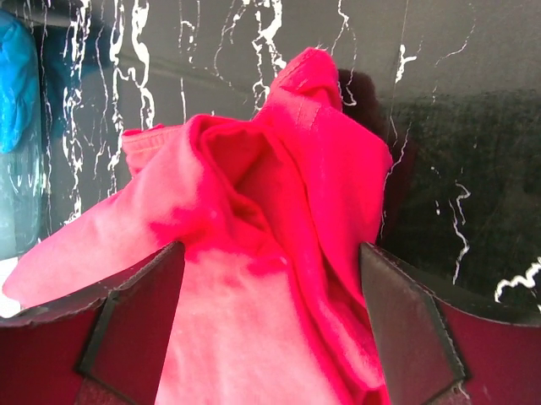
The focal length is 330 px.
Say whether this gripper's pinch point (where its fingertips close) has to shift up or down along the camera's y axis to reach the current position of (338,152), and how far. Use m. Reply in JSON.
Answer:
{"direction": "up", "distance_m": 0.041}

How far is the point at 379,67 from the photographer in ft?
0.502

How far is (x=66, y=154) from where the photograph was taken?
1.253ft

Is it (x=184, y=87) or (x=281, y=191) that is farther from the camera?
(x=184, y=87)

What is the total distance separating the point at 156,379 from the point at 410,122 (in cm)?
14.4

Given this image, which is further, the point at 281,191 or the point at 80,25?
the point at 80,25

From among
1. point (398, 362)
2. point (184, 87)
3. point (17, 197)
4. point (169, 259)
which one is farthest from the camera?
point (17, 197)

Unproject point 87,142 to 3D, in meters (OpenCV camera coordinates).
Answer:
(-0.196, -0.068, 0.346)

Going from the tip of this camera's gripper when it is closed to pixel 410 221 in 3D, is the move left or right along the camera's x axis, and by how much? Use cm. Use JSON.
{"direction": "right", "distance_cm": 6.4}

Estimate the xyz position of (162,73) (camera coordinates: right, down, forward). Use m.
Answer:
(-0.086, -0.103, 0.255)

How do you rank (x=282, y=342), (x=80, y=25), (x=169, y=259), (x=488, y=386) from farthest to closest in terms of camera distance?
(x=80, y=25), (x=282, y=342), (x=169, y=259), (x=488, y=386)

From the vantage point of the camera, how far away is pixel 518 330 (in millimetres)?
52

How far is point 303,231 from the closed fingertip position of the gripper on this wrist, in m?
0.019

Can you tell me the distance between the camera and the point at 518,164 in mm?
124

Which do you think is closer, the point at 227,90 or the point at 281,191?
the point at 281,191

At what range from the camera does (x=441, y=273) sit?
14.5cm

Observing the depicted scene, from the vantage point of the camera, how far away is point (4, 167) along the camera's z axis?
1.596ft

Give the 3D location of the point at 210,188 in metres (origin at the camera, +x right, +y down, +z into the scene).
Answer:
(-0.025, -0.007, 0.130)

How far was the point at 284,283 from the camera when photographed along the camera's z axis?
0.146m

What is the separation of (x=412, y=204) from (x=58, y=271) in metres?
0.170

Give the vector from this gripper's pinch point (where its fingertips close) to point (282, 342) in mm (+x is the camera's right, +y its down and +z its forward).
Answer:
(6, 43, 3)

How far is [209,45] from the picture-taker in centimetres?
22.0

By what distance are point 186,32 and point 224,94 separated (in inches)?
2.41

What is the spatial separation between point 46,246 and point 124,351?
0.108 m

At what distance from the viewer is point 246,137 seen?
0.145 metres

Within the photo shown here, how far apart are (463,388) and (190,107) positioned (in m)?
0.225

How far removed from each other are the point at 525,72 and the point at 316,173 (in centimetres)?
8.4
